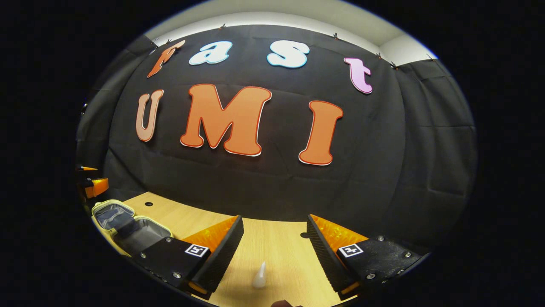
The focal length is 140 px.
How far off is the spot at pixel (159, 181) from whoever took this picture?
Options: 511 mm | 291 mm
511 mm
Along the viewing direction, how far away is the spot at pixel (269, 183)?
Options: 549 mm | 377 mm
549 mm
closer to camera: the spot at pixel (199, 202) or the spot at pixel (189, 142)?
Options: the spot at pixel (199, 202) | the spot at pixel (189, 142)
the spot at pixel (189, 142)
